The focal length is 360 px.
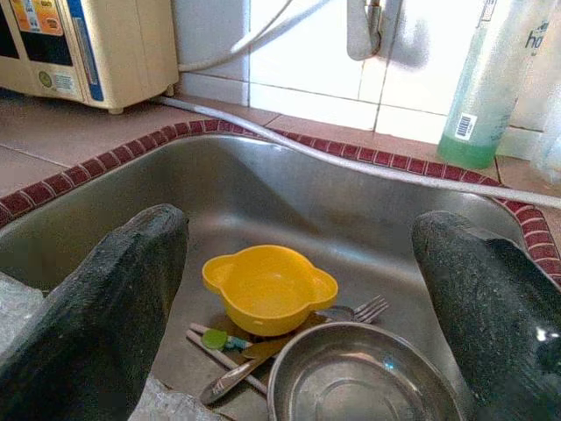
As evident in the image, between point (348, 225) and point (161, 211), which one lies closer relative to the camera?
point (161, 211)

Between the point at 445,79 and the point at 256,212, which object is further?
the point at 256,212

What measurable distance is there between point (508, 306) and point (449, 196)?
33.4 cm

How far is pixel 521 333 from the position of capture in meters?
0.060

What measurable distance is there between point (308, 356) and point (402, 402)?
9.5 centimetres

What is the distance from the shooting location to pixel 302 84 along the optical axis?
484mm

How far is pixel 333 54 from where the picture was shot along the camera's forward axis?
450mm

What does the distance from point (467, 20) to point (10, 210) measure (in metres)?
0.481

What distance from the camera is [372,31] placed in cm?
37.4

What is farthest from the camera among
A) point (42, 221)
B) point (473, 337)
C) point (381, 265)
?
point (381, 265)

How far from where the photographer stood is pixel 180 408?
138mm

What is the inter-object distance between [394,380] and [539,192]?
0.234m

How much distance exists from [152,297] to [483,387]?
69mm

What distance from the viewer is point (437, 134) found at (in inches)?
17.43

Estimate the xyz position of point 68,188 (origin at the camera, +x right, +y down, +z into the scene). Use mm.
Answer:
(-197, -17, 327)

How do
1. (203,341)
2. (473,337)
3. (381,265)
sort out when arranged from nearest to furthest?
(473,337), (203,341), (381,265)

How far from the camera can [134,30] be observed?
420mm

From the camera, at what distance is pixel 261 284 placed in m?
0.405

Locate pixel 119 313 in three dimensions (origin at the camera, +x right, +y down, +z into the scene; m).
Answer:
(-0.028, 0.019, 0.061)

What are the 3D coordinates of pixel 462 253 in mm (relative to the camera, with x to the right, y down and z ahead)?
(41, 11, 77)

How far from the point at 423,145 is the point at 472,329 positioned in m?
0.410

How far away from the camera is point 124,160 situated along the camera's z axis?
0.382m

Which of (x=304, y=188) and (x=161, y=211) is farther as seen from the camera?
(x=304, y=188)
